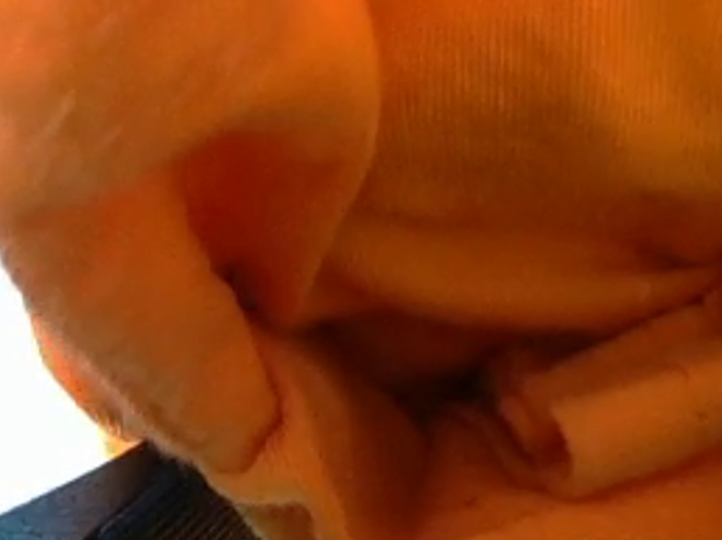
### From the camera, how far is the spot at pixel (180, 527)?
Approx. 4.3 inches

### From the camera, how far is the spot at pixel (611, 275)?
Approx. 3.9 inches

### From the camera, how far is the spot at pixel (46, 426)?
Approx. 11.7 inches

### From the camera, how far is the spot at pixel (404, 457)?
Approx. 4.2 inches

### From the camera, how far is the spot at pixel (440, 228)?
Approx. 3.9 inches

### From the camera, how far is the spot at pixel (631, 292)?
Approx. 3.9 inches

